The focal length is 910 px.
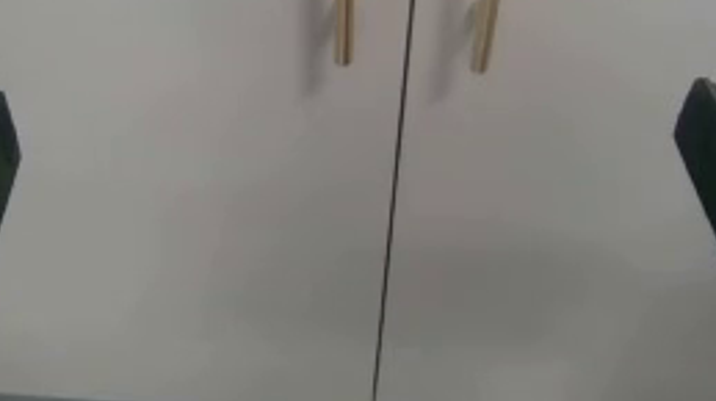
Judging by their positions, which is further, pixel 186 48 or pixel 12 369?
pixel 12 369

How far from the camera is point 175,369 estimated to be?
31.98 inches

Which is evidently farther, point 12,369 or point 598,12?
point 12,369

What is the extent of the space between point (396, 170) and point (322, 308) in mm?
173

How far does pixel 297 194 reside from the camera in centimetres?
64.2

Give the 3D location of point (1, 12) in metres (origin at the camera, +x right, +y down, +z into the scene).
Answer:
(-0.220, -0.116, 0.528)

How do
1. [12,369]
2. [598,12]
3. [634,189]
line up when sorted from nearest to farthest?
[598,12] → [634,189] → [12,369]

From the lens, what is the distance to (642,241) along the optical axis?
66.8 cm

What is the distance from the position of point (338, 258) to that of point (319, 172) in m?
0.095

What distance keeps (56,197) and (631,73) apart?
409 mm

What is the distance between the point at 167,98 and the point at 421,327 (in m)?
0.306

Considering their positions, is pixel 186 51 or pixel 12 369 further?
pixel 12 369

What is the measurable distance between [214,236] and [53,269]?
146 mm

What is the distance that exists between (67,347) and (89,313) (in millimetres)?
59

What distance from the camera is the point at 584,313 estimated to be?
28.98 inches

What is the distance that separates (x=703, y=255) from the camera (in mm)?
678

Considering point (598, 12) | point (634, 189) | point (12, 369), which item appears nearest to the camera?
point (598, 12)

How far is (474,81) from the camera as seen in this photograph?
1.839 feet

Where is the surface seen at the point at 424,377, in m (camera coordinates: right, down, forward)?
(0.057, 0.157, 0.814)

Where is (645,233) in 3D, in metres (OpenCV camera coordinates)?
(0.205, 0.023, 0.663)

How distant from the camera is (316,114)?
0.585 m

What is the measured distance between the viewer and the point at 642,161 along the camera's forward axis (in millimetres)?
609

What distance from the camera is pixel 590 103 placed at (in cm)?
57.2
